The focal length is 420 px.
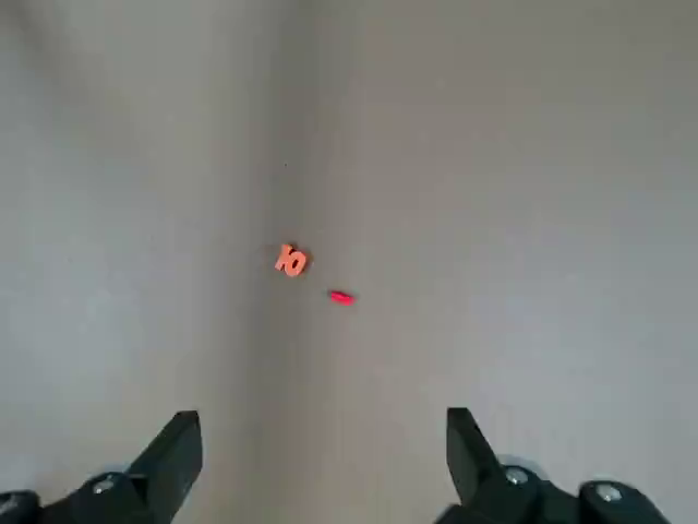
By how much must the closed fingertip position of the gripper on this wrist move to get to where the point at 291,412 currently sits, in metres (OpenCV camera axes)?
(-0.081, 0.172, 0.490)

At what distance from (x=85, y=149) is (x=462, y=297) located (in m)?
0.590

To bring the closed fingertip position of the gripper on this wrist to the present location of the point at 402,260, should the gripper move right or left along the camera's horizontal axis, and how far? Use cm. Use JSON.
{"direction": "right", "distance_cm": 8.5}

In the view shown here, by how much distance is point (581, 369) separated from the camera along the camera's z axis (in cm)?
62.8

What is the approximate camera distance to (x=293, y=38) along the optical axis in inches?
23.03

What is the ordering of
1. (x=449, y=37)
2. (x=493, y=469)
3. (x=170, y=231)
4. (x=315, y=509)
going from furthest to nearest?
(x=315, y=509) > (x=170, y=231) > (x=449, y=37) > (x=493, y=469)

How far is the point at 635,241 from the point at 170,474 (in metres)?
0.681

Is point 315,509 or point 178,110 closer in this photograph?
point 178,110

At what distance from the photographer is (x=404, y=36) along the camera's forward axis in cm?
58.1

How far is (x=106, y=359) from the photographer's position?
2.102 ft

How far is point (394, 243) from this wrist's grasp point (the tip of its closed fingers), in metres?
0.472

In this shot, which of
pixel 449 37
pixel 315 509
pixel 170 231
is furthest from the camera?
pixel 315 509

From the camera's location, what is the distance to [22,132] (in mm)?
605

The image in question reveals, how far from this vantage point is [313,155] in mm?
603

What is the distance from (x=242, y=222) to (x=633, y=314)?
0.591 meters

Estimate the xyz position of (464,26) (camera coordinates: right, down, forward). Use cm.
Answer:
(15.6, -32.6, 57.7)

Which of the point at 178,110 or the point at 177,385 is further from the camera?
the point at 177,385

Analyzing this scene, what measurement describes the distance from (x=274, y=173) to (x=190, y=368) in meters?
0.321

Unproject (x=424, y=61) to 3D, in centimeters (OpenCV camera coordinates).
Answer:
(10.3, -28.1, 58.4)

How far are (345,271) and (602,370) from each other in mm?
413

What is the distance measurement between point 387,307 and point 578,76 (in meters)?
0.418

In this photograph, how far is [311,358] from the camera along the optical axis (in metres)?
0.636

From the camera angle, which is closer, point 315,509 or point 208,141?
point 208,141

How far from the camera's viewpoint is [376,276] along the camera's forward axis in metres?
0.620

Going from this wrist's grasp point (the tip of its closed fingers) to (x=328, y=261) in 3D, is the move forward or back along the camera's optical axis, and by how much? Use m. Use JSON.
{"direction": "forward", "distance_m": 0.464}

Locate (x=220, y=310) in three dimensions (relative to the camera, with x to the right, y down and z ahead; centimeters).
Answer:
(-19.3, 7.0, 63.0)

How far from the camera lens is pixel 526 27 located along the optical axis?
1.887ft
